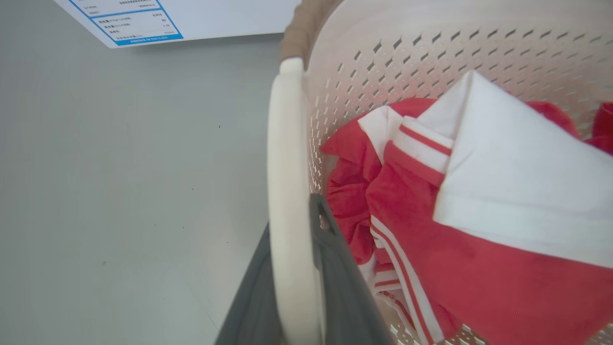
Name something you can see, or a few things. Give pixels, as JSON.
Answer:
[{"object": "basket", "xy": [430, 63]}]

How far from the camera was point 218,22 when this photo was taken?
0.641ft

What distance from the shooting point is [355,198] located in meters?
0.164

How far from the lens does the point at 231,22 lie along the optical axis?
0.648ft
